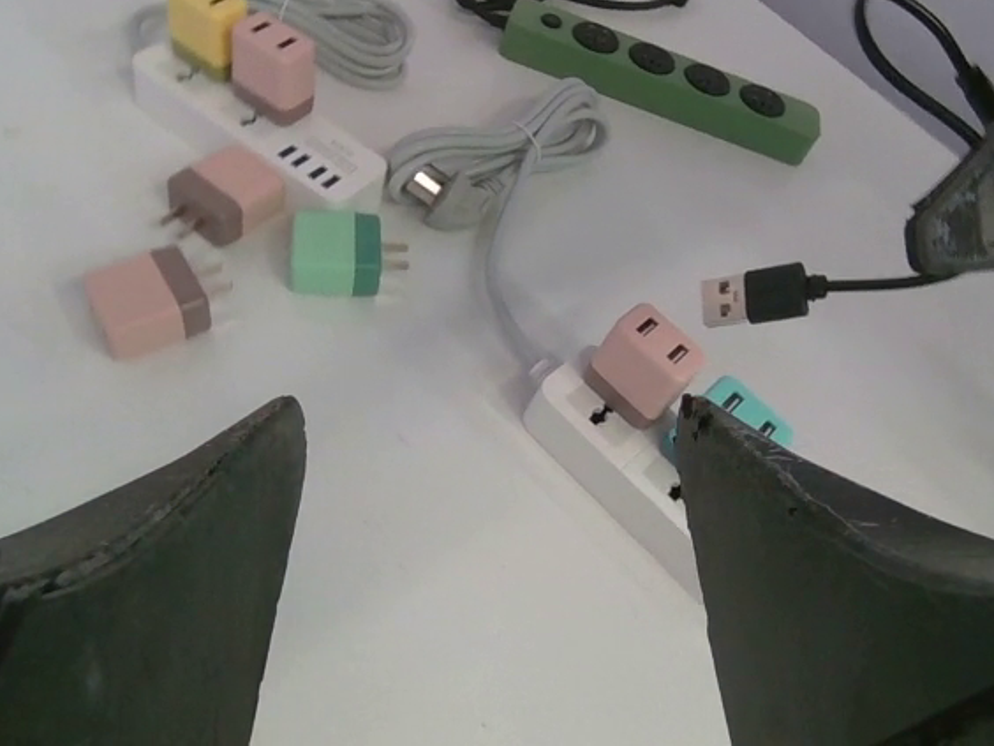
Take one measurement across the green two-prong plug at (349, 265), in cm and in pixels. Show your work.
Actual size ~ 4.4 cm
Edge pixels: (349, 212), (349, 295)
Size in the image = 295 - 212 = 83 px
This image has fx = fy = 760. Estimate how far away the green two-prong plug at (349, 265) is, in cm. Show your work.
Distance from the camera = focal length * actual size / size in the image = 760 * 4.4 / 83 = 40.3 cm
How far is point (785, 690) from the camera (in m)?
0.093
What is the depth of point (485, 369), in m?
0.396
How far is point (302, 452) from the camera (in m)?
0.149
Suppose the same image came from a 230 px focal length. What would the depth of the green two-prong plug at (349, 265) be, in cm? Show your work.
Distance from the camera = focal length * actual size / size in the image = 230 * 4.4 / 83 = 12.2 cm
